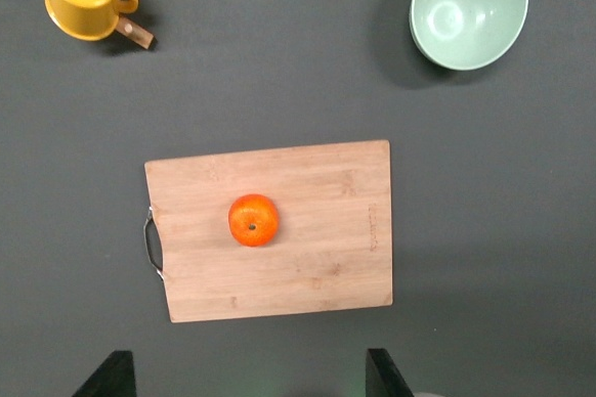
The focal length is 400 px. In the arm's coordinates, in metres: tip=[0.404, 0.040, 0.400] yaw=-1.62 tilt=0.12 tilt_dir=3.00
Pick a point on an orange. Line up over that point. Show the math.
Orange: at (254, 213)
Spot straight below the gripper: (271, 218)
Offset right in the picture ≈ -0.020 m
Offset up in the picture ≈ 0.008 m
Picture right, in the arm's axes = (cos(yaw), sin(yaw)) = (cos(-1.62), sin(-1.62)) = (-0.049, -0.999)
Picture up, in the arm's axes = (-sin(yaw), cos(yaw)) = (0.999, -0.049)
Move = offset right · picture right + offset up · picture up = -0.020 · (-0.049, -0.999) + 0.008 · (0.999, -0.049) = (0.009, 0.020) m
Target = tip + move = (0.404, 0.040) + (0.009, 0.020) = (0.413, 0.060) m
Distance to move = √(0.009² + 0.020²) = 0.022 m
Lined up before the move (within 0.02 m)? 0.022 ≥ 0.02, so no
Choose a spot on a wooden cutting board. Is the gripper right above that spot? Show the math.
Wooden cutting board: at (327, 261)
Spot straight below the gripper: (271, 218)
Offset right in the picture ≈ 0.077 m
Offset up in the picture ≈ -0.073 m
Picture right, in the arm's axes = (cos(yaw), sin(yaw)) = (cos(-1.62), sin(-1.62)) = (-0.049, -0.999)
Picture up, in the arm's axes = (-sin(yaw), cos(yaw)) = (0.999, -0.049)
Move = offset right · picture right + offset up · picture up = 0.077 · (-0.049, -0.999) + (-0.073) · (0.999, -0.049) = (-0.077, -0.073) m
Target = tip + move = (0.404, 0.040) + (-0.077, -0.073) = (0.327, -0.033) m
Distance to move = √((-0.077)² + (-0.073)²) = 0.106 m
Lined up (within 0.02 m)? 0.106 ≥ 0.02, so no
